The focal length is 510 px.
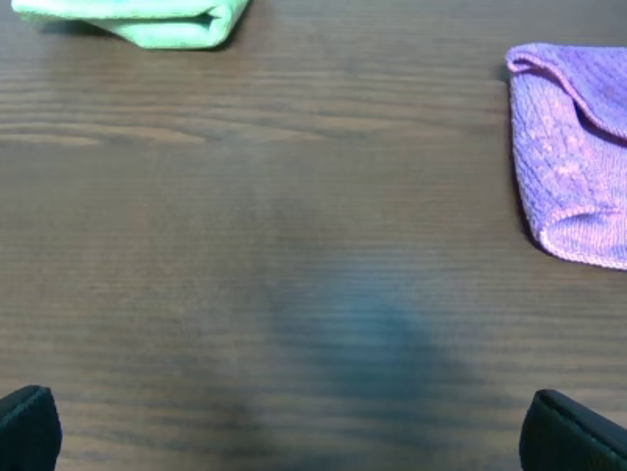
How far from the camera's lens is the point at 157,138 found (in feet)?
1.003

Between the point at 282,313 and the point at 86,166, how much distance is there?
0.493 ft

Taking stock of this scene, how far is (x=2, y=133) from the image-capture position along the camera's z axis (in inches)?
11.96

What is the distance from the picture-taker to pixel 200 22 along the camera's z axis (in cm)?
35.1

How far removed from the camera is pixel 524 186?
0.284 meters

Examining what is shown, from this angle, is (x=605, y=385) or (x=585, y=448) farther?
(x=605, y=385)

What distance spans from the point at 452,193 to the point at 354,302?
3.62 inches

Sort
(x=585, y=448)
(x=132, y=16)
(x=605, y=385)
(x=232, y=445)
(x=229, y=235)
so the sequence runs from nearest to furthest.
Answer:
(x=585, y=448)
(x=232, y=445)
(x=605, y=385)
(x=229, y=235)
(x=132, y=16)

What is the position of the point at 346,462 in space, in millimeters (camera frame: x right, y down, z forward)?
(13, 89, 200)

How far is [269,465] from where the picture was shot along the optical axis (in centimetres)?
19.7

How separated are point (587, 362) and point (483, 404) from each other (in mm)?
53

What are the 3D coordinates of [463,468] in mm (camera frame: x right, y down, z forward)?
(58, 91, 200)

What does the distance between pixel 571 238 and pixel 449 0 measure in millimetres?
244

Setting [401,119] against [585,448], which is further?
[401,119]

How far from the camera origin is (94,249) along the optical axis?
0.255m

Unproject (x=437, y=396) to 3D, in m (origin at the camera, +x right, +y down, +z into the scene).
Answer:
(0.052, 0.068, 0.217)

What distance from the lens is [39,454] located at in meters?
0.087

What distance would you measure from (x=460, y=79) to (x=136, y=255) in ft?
0.799

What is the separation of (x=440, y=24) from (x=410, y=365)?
0.281 meters

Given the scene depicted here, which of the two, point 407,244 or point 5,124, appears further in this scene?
point 5,124

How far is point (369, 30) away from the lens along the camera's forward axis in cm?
38.5

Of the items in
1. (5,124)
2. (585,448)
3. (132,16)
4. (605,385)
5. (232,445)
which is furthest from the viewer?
(132,16)

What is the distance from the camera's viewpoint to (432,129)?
31.9 cm
